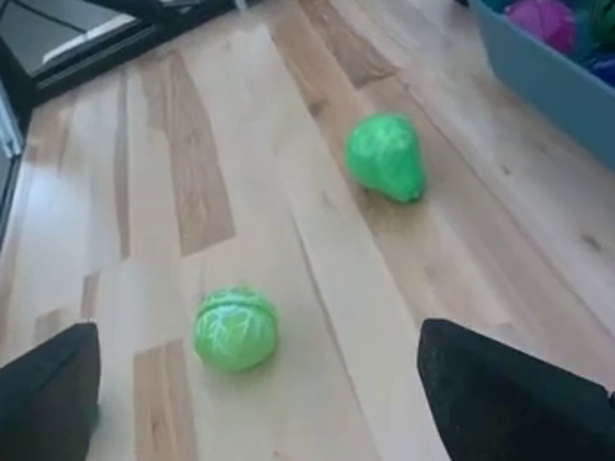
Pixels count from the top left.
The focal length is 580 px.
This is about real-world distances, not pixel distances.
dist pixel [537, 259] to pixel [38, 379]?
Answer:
12.3 in
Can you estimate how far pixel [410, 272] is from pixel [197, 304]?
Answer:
5.6 in
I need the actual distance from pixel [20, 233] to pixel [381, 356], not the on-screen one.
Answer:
15.0 in
